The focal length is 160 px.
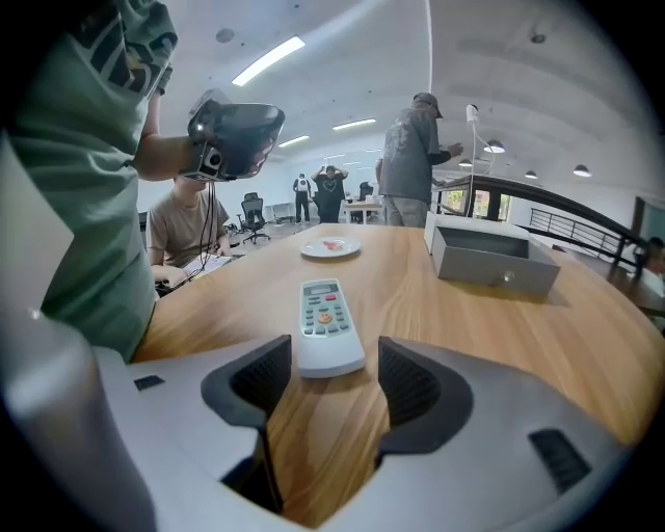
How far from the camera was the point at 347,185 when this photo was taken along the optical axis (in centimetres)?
513.2

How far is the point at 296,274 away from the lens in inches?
11.08

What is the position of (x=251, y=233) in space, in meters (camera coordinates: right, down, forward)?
(-2.256, -0.805, 3.941)

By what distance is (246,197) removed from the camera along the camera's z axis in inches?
117.51

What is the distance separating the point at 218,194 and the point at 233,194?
1.643 ft

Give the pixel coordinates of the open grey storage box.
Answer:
[495, 258]

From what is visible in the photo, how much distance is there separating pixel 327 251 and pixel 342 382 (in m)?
0.28

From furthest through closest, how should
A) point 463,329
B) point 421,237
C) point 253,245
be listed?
point 253,245
point 421,237
point 463,329

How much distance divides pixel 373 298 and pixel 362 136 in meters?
5.95

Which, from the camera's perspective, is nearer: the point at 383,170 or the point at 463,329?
the point at 463,329

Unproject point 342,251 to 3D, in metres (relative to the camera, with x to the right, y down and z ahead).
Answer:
(0.018, -0.024, 0.351)

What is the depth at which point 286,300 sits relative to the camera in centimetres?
21.4

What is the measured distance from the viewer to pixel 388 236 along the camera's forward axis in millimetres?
479

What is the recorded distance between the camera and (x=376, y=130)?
406.0 centimetres

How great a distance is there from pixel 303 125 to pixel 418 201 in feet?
19.07

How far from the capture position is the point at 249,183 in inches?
180.63

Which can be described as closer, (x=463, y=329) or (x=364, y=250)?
(x=463, y=329)

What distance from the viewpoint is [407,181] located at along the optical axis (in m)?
0.92

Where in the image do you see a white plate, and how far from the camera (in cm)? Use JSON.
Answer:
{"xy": [329, 248], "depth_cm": 37.3}

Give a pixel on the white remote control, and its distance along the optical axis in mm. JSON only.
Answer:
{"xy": [329, 323], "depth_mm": 159}
